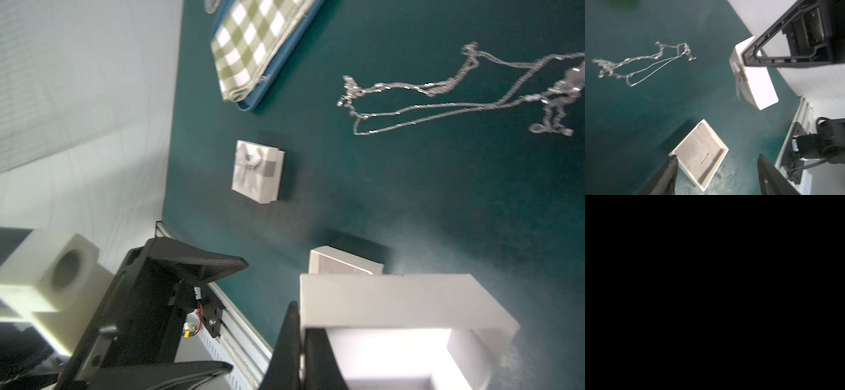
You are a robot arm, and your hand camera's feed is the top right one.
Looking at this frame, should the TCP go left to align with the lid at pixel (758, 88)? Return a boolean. false
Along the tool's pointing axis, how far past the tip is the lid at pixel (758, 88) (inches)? 2.3
